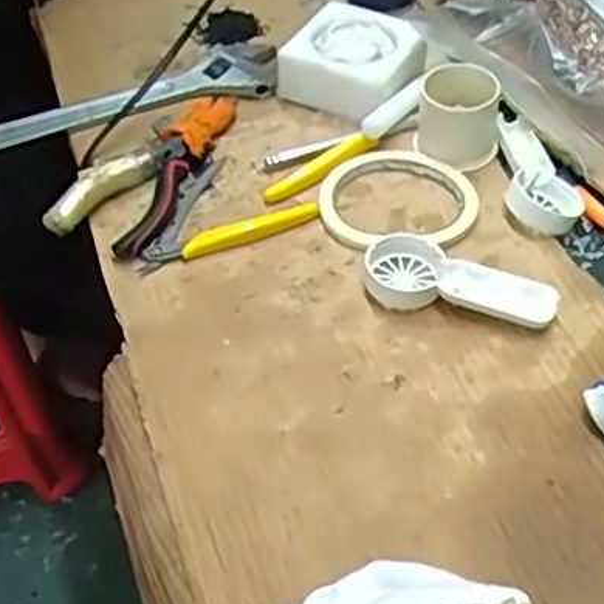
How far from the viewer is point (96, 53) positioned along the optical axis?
819 millimetres

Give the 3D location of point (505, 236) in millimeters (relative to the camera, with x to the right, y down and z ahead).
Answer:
(128, -41, 550)

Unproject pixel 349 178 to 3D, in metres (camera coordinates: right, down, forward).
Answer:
(0.032, -0.082, 0.585)

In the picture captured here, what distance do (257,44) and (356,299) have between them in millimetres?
253

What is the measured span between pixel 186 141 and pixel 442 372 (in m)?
0.24

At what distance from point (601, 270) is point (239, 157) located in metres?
0.25

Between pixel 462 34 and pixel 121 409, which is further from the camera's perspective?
pixel 462 34

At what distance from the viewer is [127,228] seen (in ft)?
1.84

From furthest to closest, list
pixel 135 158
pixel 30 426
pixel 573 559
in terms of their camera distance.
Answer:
pixel 30 426 > pixel 135 158 > pixel 573 559

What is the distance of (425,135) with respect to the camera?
2.003ft

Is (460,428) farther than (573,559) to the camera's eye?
Yes

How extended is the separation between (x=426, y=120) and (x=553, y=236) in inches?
4.99

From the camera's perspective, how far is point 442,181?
0.58 m

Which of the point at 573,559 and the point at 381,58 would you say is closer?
the point at 573,559

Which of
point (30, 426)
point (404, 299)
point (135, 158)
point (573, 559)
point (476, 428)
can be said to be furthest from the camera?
point (30, 426)

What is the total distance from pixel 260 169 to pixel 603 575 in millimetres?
334

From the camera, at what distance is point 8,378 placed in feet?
3.47

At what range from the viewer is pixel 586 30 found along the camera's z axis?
60.4cm

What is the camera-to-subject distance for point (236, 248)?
1.800 ft

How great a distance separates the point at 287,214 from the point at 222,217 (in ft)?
0.14

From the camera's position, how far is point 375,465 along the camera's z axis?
1.485 feet

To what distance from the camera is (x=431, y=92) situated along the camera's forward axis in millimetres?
581

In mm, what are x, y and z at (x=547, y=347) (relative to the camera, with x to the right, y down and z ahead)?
(138, 26, 491)
